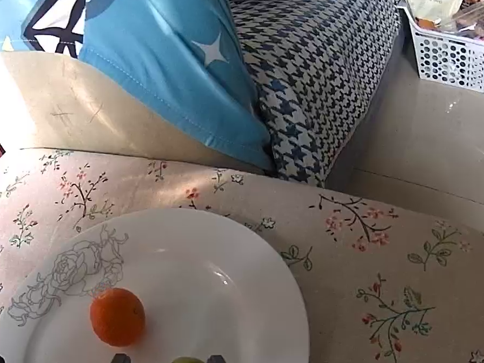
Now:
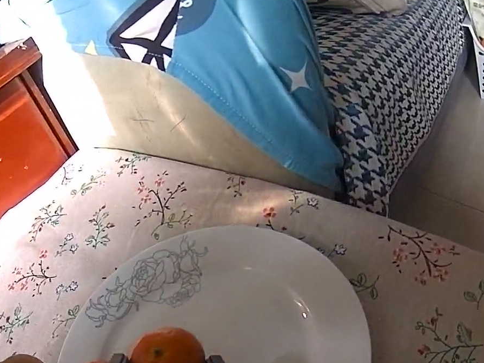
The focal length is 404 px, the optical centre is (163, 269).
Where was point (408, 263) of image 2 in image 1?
[343, 230]
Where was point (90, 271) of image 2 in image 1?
[14, 271]
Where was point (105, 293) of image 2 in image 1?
[26, 291]
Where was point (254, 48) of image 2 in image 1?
[162, 22]
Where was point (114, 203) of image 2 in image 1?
[37, 201]
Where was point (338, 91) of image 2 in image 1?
[261, 67]
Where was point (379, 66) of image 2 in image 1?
[307, 44]
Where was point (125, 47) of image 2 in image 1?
[39, 39]
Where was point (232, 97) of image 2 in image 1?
[145, 77]
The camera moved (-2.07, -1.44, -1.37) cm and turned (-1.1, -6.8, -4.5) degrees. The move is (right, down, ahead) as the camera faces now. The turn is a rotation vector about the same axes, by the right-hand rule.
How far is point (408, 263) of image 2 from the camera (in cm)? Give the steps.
In image 1: (343, 230)
Lens distortion: too large to triangulate
Estimated depth ≈ 22.7 cm
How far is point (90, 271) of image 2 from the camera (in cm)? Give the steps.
In image 1: (14, 271)
Lens distortion: too large to triangulate
Estimated depth ≈ 34.0 cm
